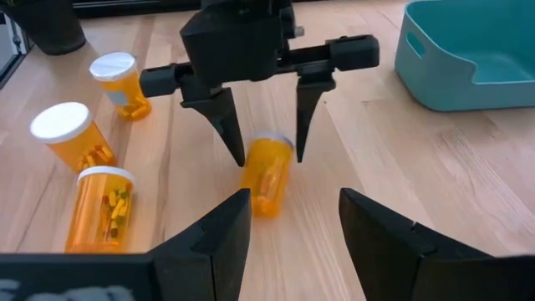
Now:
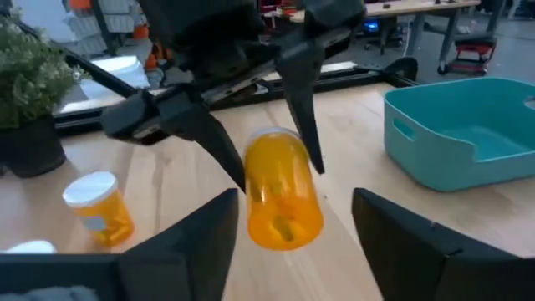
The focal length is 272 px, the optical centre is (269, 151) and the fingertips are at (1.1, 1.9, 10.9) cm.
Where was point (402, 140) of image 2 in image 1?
[411, 57]
